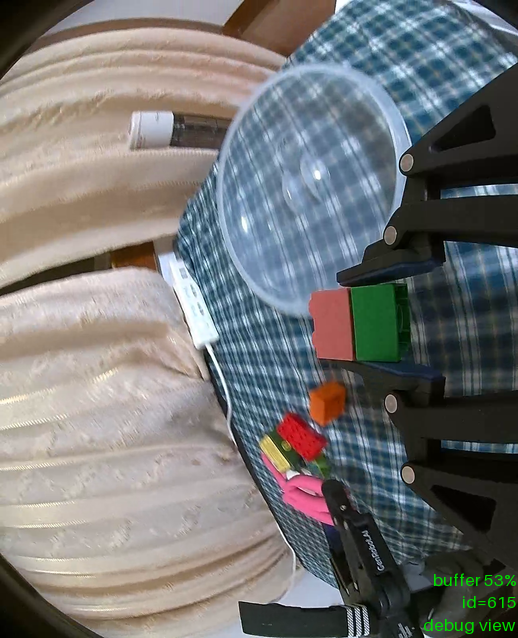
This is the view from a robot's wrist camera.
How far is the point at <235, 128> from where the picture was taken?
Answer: 205 millimetres.
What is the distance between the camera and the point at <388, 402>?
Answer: 76 millimetres.
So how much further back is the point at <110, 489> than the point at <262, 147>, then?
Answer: 115 millimetres.
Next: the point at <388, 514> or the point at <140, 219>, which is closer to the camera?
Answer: The point at <388, 514>.
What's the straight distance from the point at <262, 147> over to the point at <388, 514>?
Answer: 455 millimetres.
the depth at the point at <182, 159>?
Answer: 416 millimetres.
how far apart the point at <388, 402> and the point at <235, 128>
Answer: 279 millimetres.
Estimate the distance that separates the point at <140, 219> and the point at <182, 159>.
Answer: 172 millimetres.
